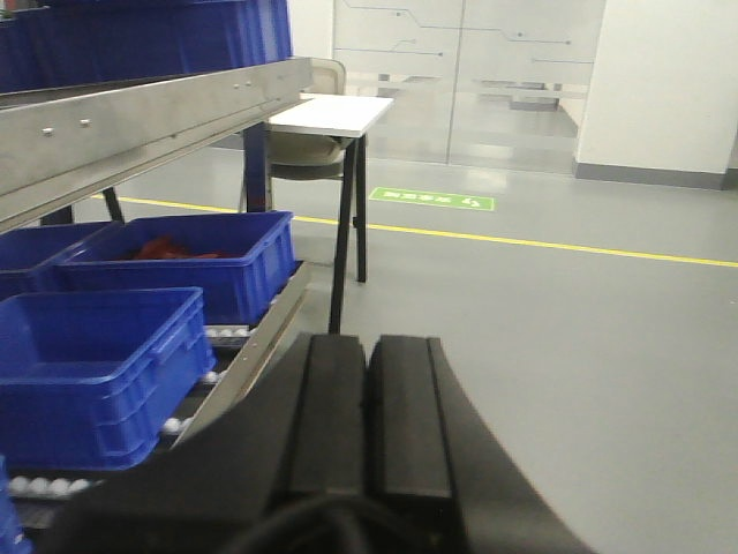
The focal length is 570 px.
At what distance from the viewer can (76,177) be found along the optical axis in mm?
634

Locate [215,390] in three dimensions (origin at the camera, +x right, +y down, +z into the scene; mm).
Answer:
(-252, 251, 1036)

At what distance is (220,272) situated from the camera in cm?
122.6

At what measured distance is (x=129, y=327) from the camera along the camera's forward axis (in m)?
1.107

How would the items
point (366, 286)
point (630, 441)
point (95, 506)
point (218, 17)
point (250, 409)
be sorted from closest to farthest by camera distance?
point (95, 506), point (250, 409), point (218, 17), point (630, 441), point (366, 286)

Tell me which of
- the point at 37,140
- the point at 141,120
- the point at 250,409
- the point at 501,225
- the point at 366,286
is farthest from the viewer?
the point at 501,225

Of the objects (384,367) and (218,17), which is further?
(218,17)

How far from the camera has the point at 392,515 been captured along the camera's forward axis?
0.077m

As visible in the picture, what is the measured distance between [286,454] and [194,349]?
988 mm

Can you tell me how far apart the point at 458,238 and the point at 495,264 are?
412 mm

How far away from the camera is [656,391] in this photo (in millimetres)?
2087

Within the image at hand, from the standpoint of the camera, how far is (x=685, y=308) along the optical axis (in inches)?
106.00

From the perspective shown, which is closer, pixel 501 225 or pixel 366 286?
pixel 366 286

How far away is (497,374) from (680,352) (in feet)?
2.652

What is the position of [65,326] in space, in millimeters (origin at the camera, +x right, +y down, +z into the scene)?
(-564, 144, 1122)

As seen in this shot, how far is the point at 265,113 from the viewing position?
1.141 meters

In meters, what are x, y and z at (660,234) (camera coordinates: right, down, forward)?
(1.955, -0.112, 3.654)

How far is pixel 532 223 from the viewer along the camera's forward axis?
12.489 ft

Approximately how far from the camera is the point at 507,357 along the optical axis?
228.0 cm

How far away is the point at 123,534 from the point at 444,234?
349.9 centimetres

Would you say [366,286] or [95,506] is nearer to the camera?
[95,506]

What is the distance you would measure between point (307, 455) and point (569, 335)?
2.555m

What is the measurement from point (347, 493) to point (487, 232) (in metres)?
3.621
